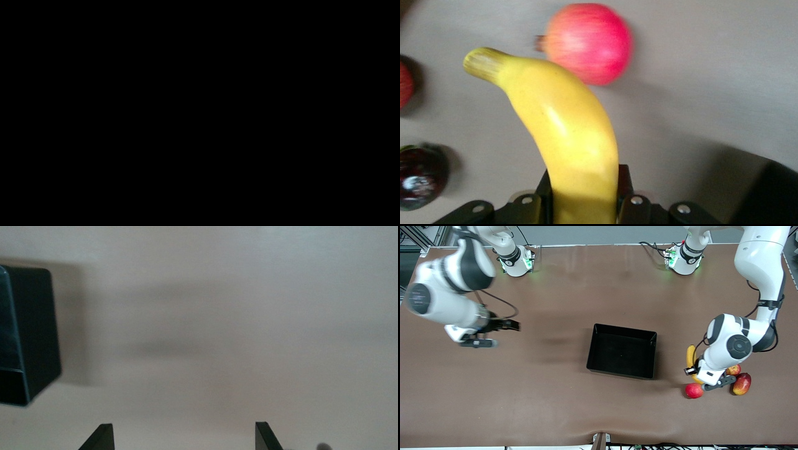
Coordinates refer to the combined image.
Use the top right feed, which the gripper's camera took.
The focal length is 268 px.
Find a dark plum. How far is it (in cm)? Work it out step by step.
Location: (413, 174)
Endpoints: (415, 146), (415, 209)
Size in pixels = 209 − 146 = 63 px
Real size ≈ 6.2 cm
Depth = focal length × real size / size in pixels = 268 × 6.2 / 63 = 26.4 cm
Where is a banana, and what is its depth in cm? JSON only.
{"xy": [569, 133], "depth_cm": 12.0}
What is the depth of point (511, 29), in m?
0.281
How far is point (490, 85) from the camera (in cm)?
28.9
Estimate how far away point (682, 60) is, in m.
0.277
